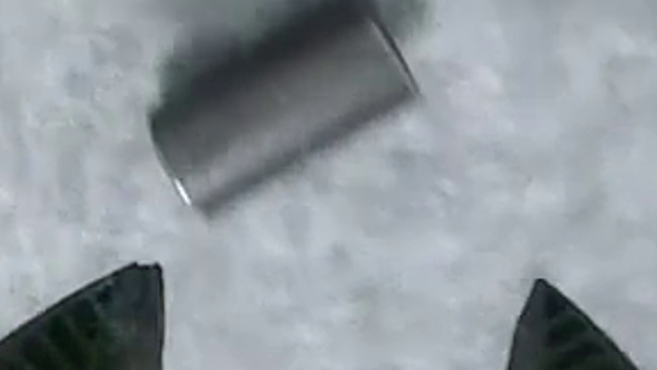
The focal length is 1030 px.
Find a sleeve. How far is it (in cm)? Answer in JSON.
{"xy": [279, 99], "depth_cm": 13.4}
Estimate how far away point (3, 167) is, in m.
0.152
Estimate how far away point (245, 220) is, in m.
0.164
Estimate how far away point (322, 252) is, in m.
0.170
